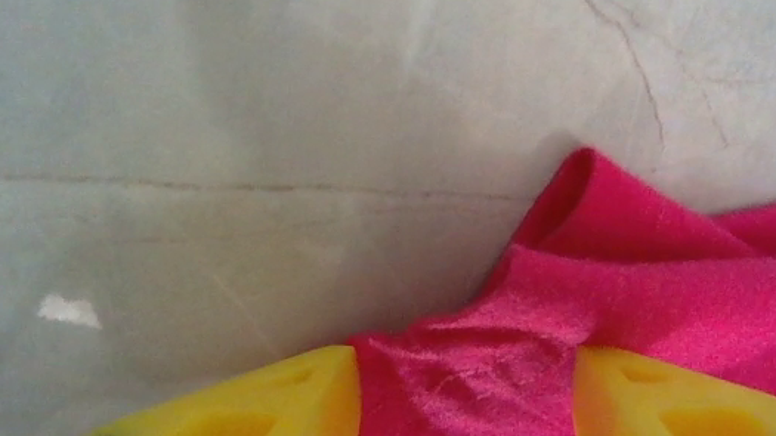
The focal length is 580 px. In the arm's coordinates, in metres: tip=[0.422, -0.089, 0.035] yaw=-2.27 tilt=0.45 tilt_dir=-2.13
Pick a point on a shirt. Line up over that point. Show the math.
Shirt: pixel (708, 305)
Spot straight below the gripper: (456, 362)
Gap right in the picture ~ 0.044 m
Gap up in the picture ~ 0.005 m
Picture right, in the arm's axes = (cos(yaw), sin(yaw)) = (cos(-2.27), sin(-2.27)) = (-0.644, -0.765)
Picture up, in the arm's axes = (-sin(yaw), cos(yaw)) = (0.765, -0.644)
Move = gap right * picture right + gap up * picture up = 0.044 * (-0.644, -0.765) + 0.005 * (0.765, -0.644) = (-0.025, -0.037) m
Target = tip + move = (0.422, -0.089) + (-0.025, -0.037) = (0.397, -0.126) m
Length of the move = sqrt((-0.025)**2 + (-0.037)**2) = 0.045 m
Already lined up (within 0.02 m)? 0.045 >= 0.02, so no
